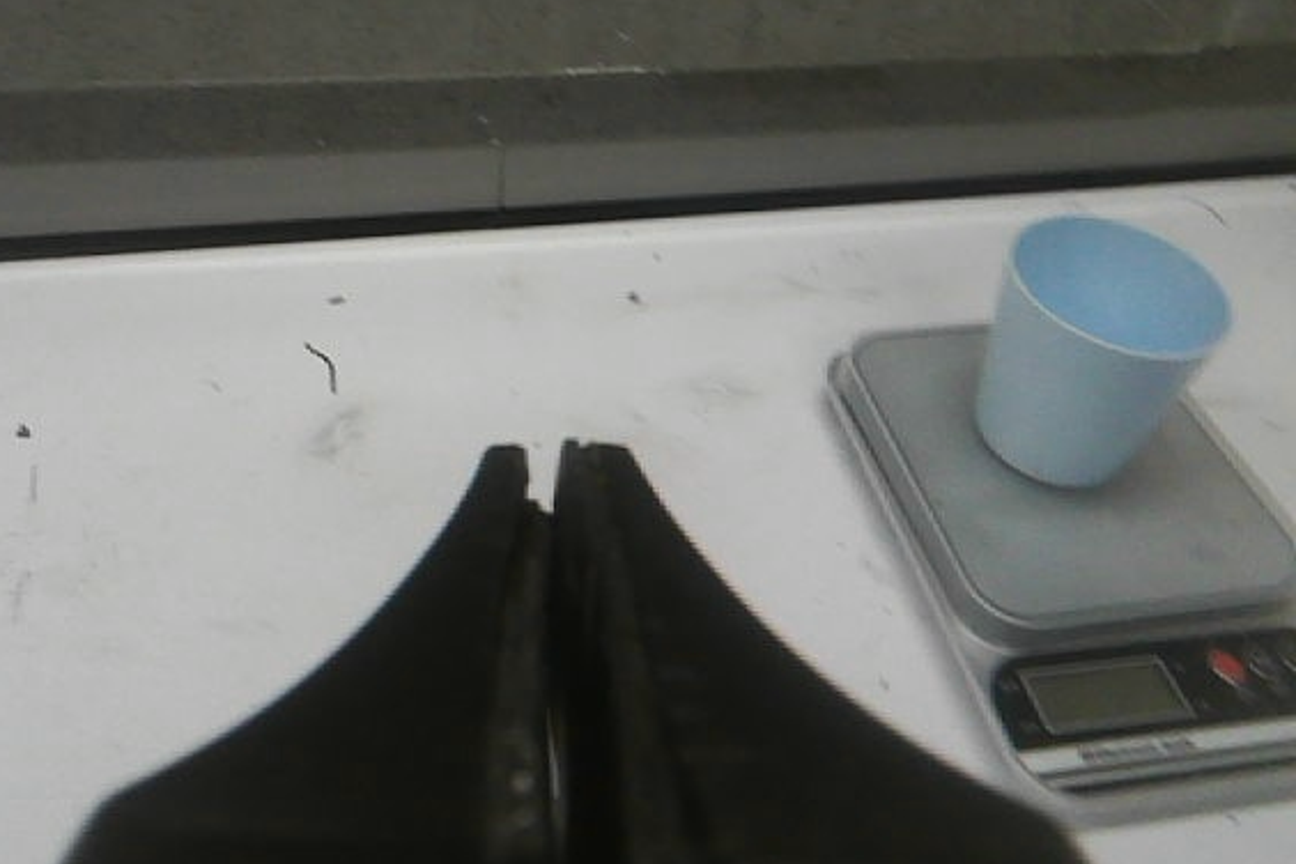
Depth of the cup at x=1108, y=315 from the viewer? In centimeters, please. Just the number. 44.2
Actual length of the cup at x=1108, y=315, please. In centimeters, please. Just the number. 10.2
